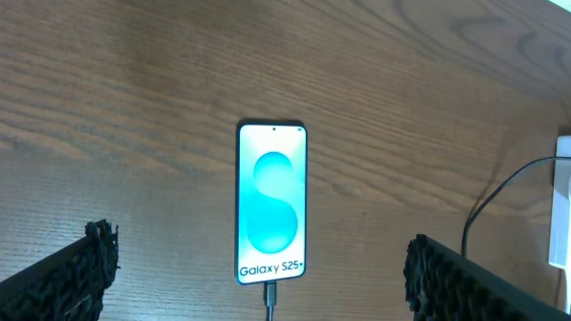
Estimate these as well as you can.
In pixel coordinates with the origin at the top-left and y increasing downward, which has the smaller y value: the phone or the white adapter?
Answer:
The phone
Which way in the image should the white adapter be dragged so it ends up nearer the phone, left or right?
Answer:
Left
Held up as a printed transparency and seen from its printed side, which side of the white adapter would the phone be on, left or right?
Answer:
Left
